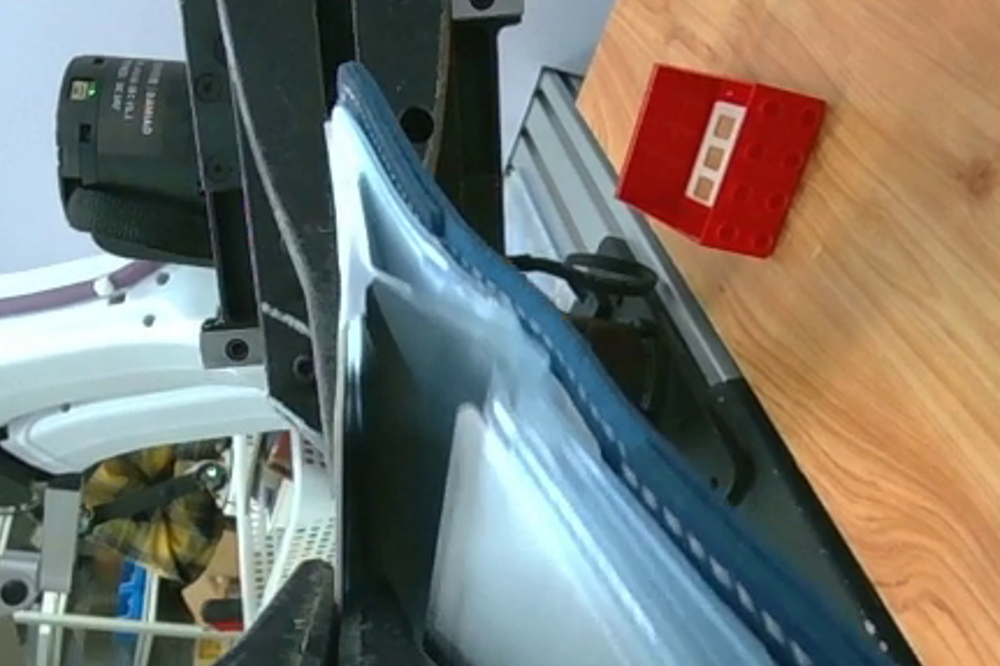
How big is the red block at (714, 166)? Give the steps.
Real size ≈ 6.2 cm
Edge pixels: (692, 237), (742, 82)
Apparent size = √((742 - 692)² + (237 - 82)²) = 163 px
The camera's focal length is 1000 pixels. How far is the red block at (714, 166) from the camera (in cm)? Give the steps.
Distance from the camera = focal length · real size / apparent size = 1000 · 6.2 / 163 = 38.0 cm
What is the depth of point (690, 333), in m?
0.46
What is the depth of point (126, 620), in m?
4.27
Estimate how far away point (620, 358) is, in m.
0.46
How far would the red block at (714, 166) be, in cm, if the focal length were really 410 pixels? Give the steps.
Distance from the camera = focal length · real size / apparent size = 410 · 6.2 / 163 = 15.6 cm
